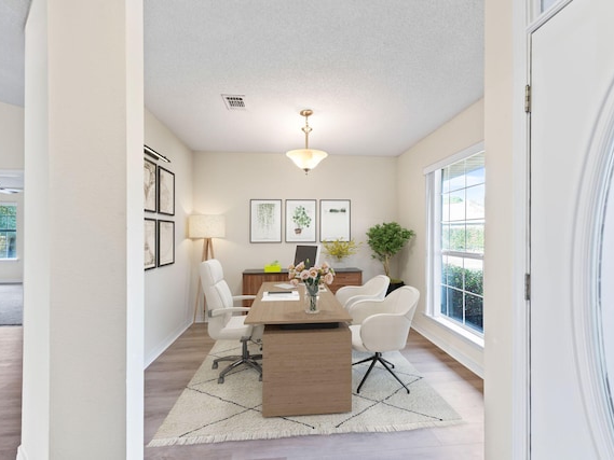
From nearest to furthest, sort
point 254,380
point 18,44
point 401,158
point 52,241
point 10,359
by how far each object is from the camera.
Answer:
point 52,241, point 18,44, point 254,380, point 10,359, point 401,158

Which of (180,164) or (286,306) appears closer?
(286,306)

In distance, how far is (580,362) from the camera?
882 millimetres

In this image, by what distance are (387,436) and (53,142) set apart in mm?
2386

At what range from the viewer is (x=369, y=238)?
16.2 ft

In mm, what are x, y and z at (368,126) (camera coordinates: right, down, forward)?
(736, -1233, 3716)

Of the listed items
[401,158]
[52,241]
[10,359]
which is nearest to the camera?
[52,241]

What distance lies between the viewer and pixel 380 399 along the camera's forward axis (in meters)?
2.51

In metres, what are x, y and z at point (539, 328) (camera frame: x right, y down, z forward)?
(0.78, 0.33, 1.04)

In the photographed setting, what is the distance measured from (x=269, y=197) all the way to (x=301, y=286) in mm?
1804

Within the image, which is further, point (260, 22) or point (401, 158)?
point (401, 158)

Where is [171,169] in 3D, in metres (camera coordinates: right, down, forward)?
(-1.70, -0.76, 3.98)

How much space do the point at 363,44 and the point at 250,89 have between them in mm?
1106

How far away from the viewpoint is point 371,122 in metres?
3.57

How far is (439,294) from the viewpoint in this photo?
159 inches

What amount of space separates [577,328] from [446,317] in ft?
10.7

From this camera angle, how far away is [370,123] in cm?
361

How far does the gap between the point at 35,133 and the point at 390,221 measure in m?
4.57

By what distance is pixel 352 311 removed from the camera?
3179 millimetres

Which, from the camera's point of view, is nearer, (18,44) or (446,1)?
(446,1)

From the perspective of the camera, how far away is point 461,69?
2.40 metres

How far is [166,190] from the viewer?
381cm

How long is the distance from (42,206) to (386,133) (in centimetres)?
359
